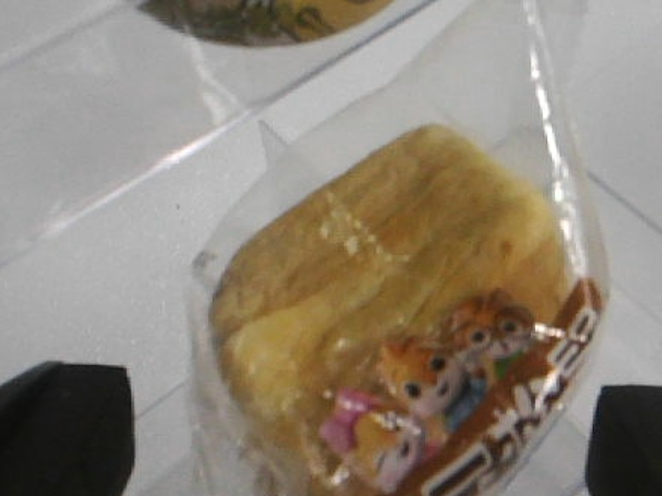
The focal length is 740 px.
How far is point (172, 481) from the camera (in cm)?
28.8
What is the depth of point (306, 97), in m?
0.396
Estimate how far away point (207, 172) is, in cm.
36.9
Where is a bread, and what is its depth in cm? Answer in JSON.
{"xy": [427, 228], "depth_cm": 14.2}
